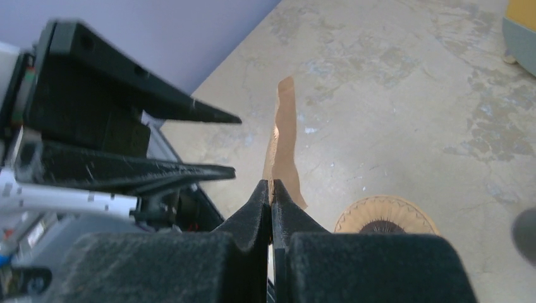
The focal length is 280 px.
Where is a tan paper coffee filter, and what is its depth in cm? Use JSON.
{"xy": [380, 214], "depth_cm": 32.0}
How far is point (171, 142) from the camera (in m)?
0.69
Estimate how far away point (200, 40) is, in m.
0.67
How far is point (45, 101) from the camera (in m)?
0.14
